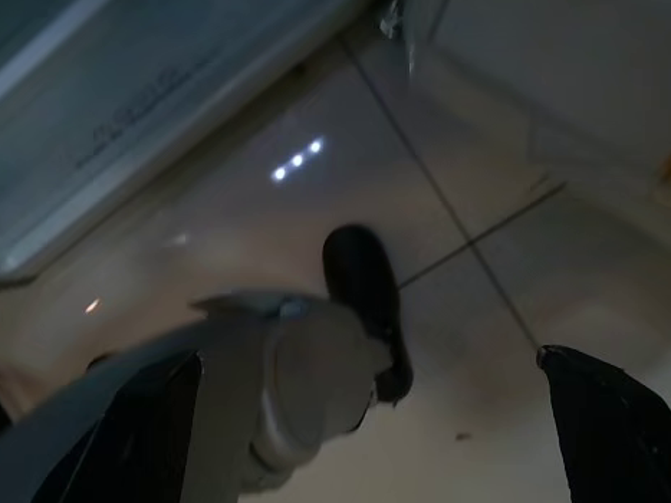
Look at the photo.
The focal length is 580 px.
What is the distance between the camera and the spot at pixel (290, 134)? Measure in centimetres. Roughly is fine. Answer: 61
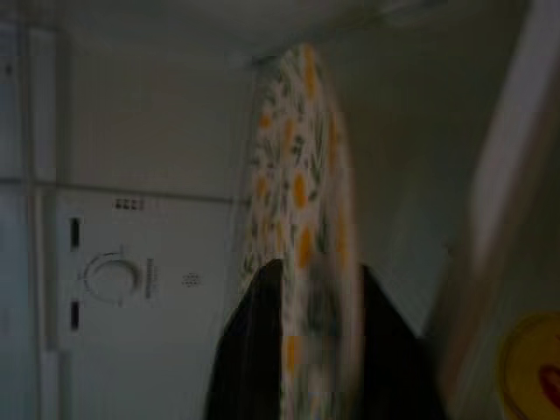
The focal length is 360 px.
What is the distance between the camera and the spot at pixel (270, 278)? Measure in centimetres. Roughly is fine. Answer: 9
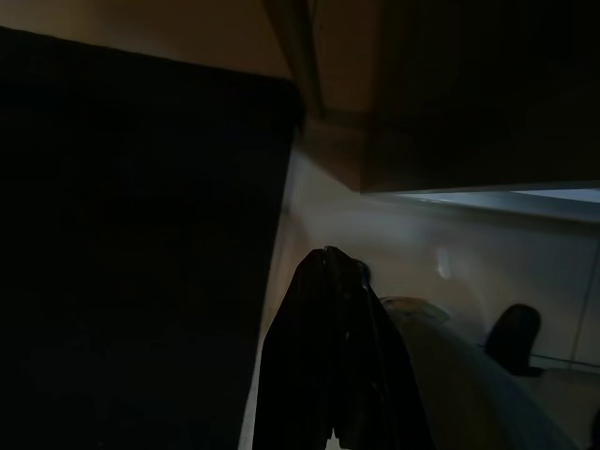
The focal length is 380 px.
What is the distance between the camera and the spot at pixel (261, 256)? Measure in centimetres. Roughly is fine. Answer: 66
